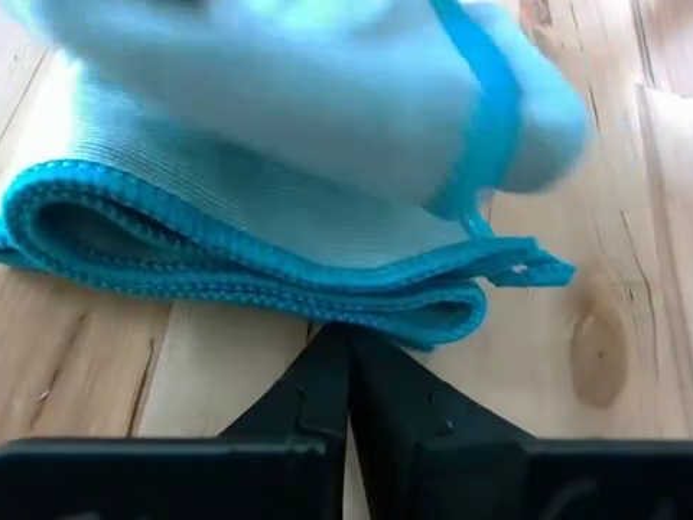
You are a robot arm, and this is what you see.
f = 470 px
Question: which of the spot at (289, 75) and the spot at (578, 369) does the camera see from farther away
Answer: That's the spot at (578, 369).

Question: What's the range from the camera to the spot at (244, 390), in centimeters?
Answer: About 9.5 centimeters.

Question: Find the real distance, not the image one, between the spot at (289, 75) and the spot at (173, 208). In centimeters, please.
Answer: approx 3.0 centimeters

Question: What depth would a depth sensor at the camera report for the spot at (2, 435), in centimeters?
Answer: Around 8.2 centimeters.

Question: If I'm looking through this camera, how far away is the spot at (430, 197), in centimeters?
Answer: Looks like 8.6 centimeters.

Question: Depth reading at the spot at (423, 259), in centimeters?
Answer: It's about 9.4 centimeters away.

